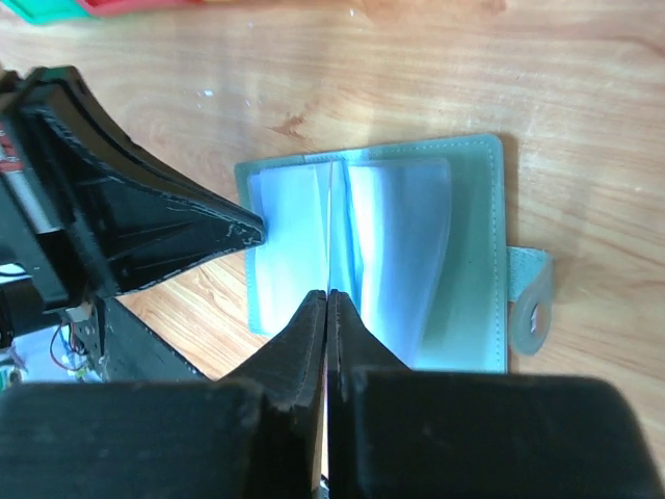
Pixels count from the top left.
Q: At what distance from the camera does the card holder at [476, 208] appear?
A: That's 17.1 centimetres.
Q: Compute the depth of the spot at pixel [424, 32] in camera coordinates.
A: It's about 17.4 centimetres away.
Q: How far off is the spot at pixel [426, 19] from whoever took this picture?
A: It's about 17.2 centimetres away.
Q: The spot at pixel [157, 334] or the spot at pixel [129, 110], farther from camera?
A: The spot at pixel [157, 334] is more distant.
